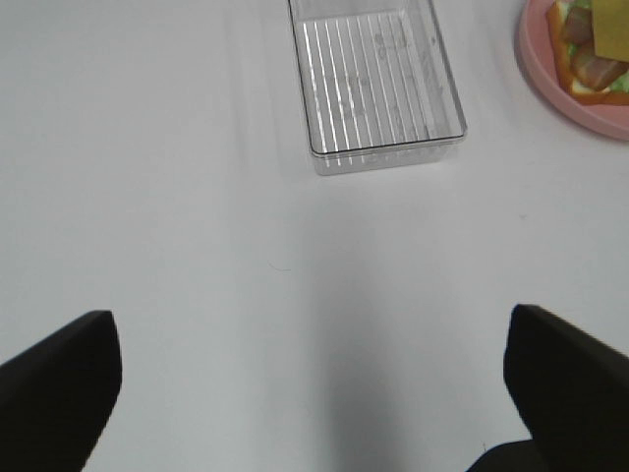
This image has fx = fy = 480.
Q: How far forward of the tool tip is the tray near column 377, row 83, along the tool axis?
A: Roughly 39 centimetres
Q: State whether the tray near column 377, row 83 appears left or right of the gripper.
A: Right
